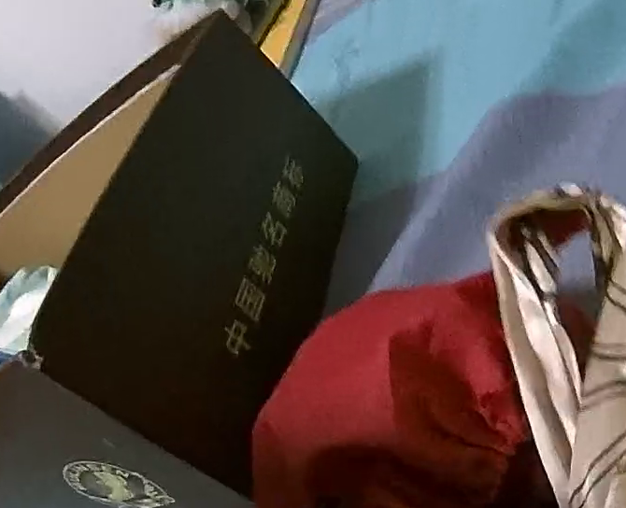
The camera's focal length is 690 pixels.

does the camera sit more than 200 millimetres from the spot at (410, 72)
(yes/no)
yes
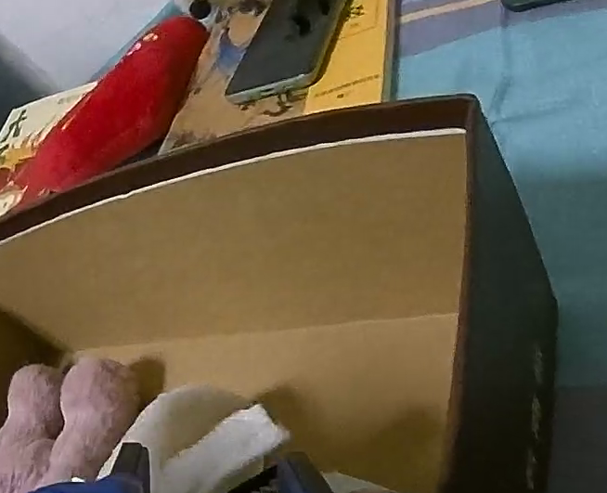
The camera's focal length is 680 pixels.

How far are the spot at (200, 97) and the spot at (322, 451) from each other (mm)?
~328 millimetres
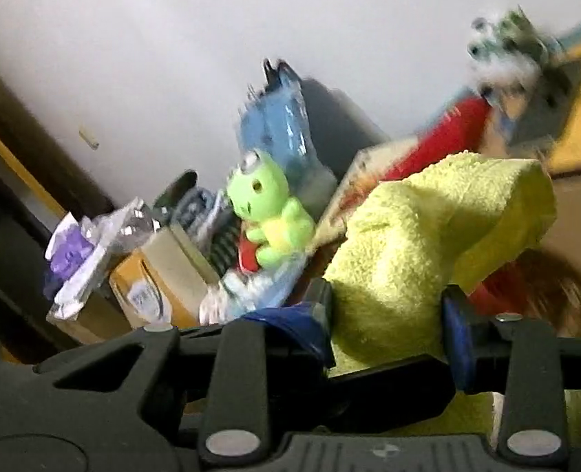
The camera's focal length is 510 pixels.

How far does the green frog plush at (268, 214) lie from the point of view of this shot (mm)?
~828 millimetres
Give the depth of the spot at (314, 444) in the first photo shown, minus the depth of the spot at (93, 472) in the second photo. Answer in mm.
-163 millimetres
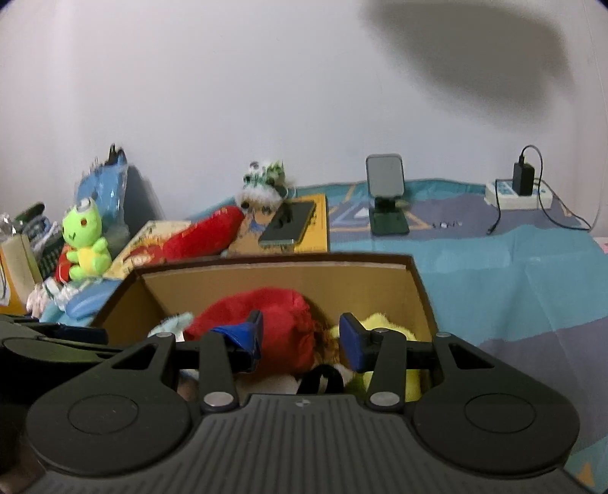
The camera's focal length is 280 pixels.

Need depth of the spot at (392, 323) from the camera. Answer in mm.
~289 millimetres
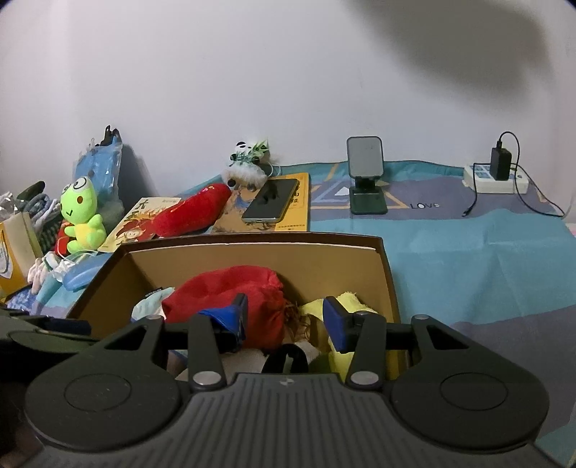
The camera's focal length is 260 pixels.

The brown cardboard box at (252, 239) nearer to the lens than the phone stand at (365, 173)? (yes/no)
yes
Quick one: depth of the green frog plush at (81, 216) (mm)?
~496 millimetres
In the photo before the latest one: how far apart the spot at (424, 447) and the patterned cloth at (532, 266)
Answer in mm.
~452 millimetres
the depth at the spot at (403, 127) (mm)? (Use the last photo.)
~529 millimetres
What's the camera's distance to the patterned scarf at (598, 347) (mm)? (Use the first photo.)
~126 millimetres
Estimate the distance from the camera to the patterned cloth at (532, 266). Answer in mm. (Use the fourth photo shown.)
~340 millimetres
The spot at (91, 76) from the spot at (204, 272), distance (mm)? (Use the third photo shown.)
~799 millimetres
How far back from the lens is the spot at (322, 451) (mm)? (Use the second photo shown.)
~285 millimetres
